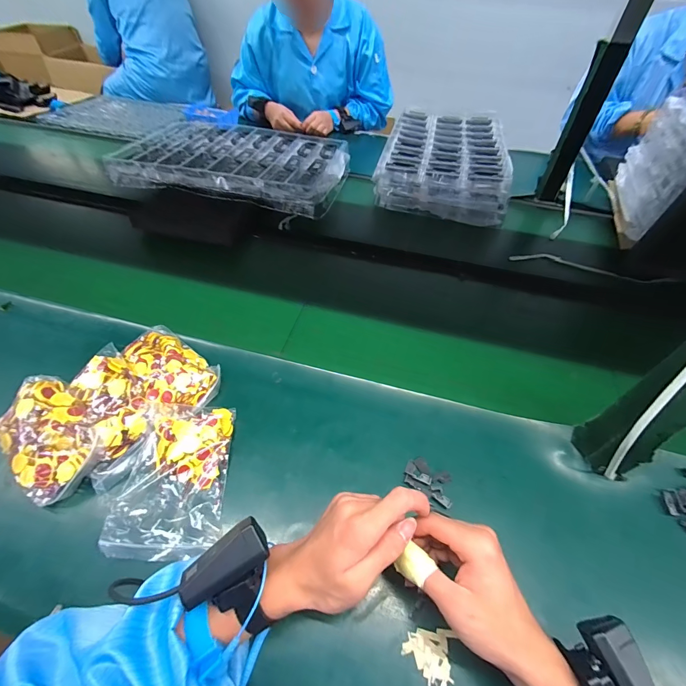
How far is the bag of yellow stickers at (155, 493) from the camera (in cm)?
39.6
